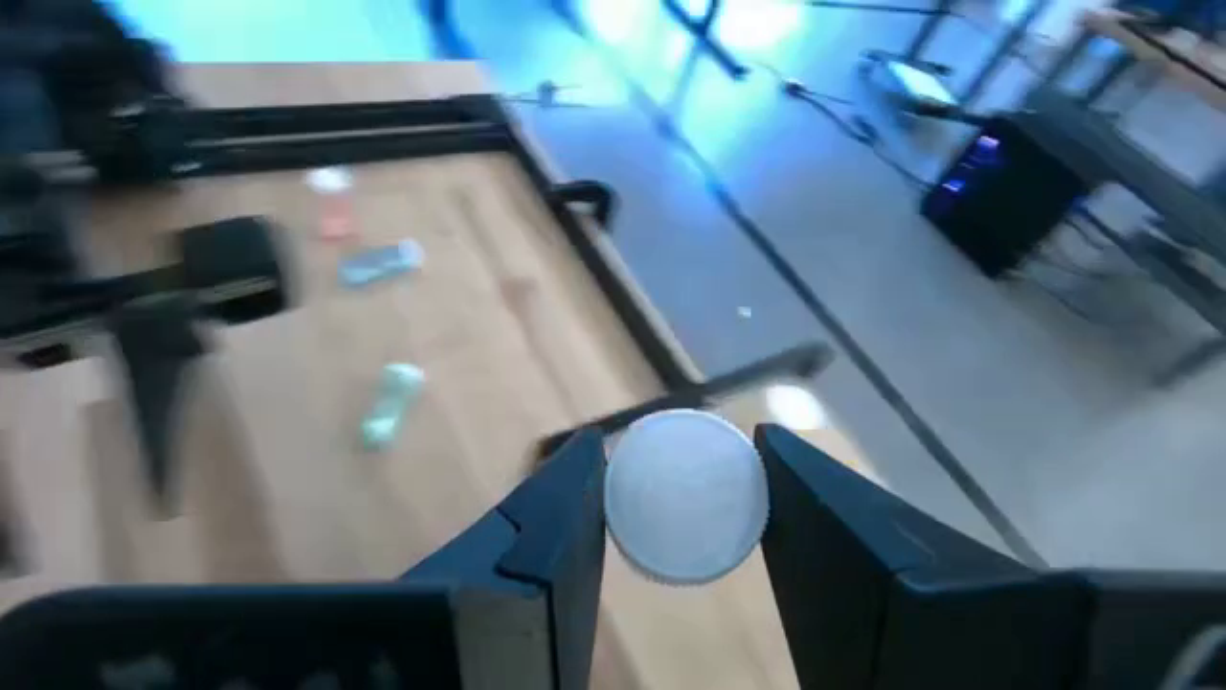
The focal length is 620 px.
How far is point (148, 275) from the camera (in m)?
0.24
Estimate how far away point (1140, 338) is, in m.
2.57
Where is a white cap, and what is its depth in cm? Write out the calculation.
Pixel: (686, 505)
Opposite edges: (686, 411), (686, 583)
Size in the image = 583 - 411 = 172 px
Real size: about 2.6 cm
Distance from the camera = focal length * real size / size in the image = 620 * 2.6 / 172 = 9.4 cm
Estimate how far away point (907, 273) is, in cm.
237.9
